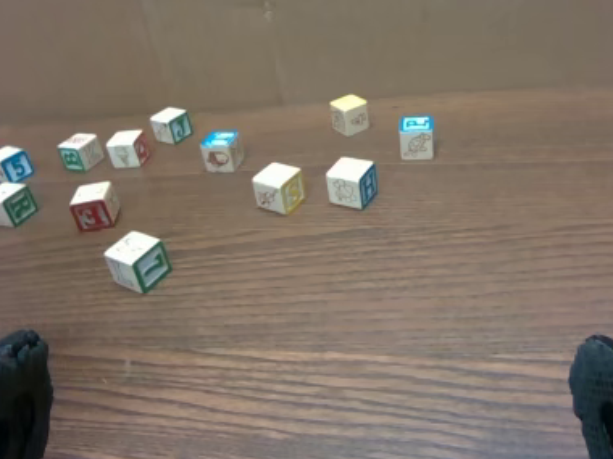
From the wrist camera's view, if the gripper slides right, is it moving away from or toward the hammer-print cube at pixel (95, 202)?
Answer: away from
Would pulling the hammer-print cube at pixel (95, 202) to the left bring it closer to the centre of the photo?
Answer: no
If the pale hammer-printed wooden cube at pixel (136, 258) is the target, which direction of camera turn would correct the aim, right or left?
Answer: left
